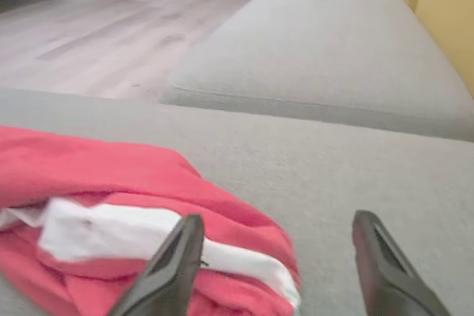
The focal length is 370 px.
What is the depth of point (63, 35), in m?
1.950
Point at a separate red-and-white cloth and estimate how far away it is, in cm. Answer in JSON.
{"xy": [69, 204], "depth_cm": 20.8}
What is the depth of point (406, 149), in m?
0.389
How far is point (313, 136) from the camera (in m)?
0.402
